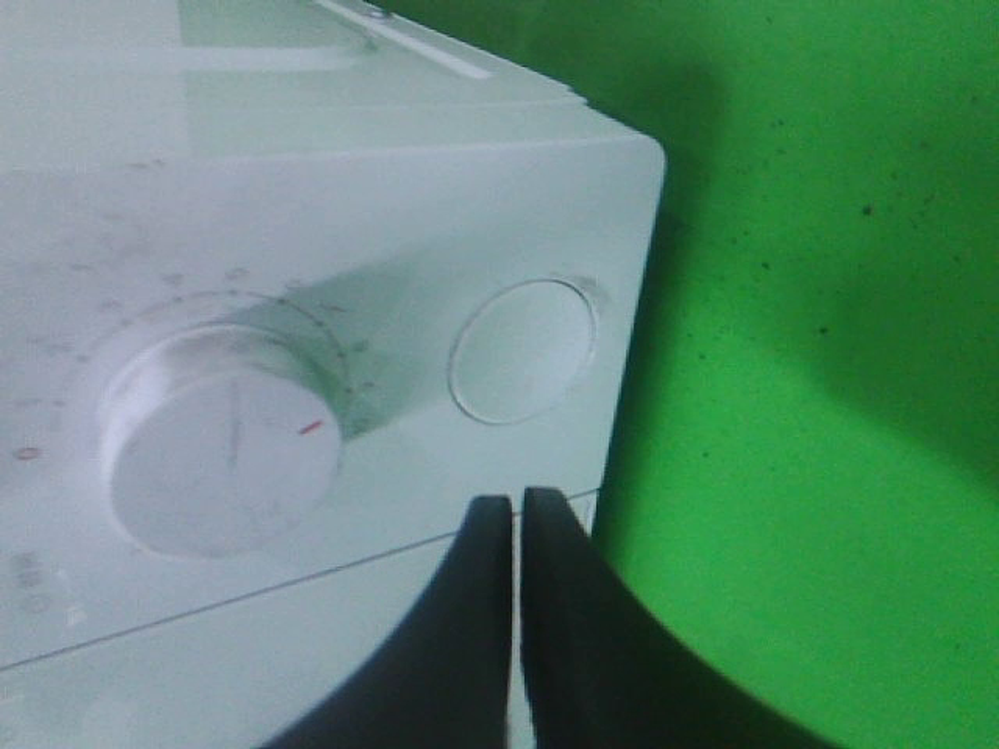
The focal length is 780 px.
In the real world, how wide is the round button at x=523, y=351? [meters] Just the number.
0.036
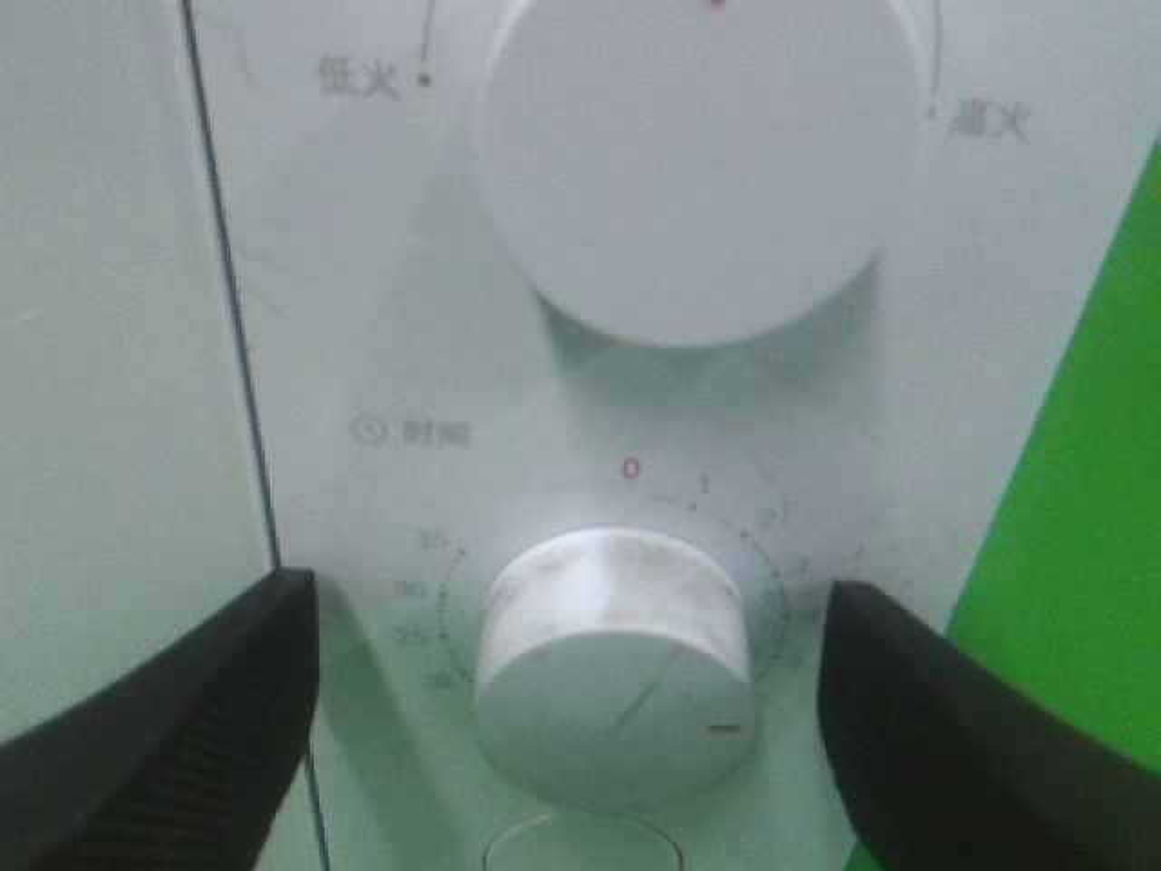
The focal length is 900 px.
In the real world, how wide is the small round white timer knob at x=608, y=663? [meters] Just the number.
0.035
